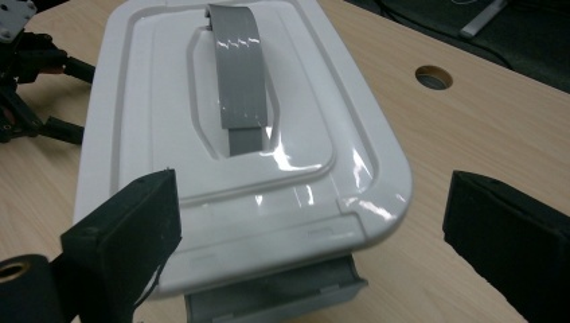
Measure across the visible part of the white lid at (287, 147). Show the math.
Physical span ≈ 17.2 cm
Opposite edges: (84, 147), (398, 147)
Span in the image = 398 − 84 = 314 px
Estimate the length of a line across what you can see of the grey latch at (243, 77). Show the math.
Physical span ≈ 2.4 cm
Opposite edges: (218, 81), (263, 74)
Span in the image = √((263 − 218)² + (81 − 74)²) = 46 px
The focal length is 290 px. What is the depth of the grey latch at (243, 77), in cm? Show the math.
Depth = focal length × physical span ÷ span in the image = 290 × 2.4 ÷ 46 = 15.1 cm
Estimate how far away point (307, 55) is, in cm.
21.1
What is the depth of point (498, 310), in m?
0.236
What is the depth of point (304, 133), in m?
0.164
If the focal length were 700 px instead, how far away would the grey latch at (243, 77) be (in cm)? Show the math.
Depth = focal length × physical span ÷ span in the image = 700 × 2.4 ÷ 46 = 36.5 cm
